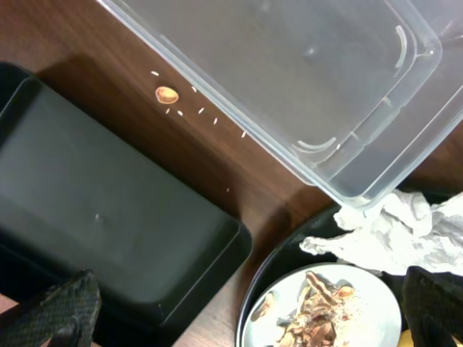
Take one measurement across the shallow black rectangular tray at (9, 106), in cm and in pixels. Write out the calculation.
Actual span ≈ 18.0 cm
Edges: (16, 300), (126, 144)
Span in pixels = sqrt((126 - 16)^2 + (300 - 144)^2) = 191 px
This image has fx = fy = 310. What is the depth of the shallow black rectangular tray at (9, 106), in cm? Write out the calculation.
Depth = focal length * actual span / span in pixels = 310 * 18.0 / 191 = 29.2 cm
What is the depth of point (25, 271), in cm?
31.6
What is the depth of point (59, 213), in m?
0.314
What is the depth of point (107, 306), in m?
0.342
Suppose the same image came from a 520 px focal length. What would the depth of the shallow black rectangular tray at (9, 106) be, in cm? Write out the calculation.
Depth = focal length * actual span / span in pixels = 520 * 18.0 / 191 = 49.0 cm
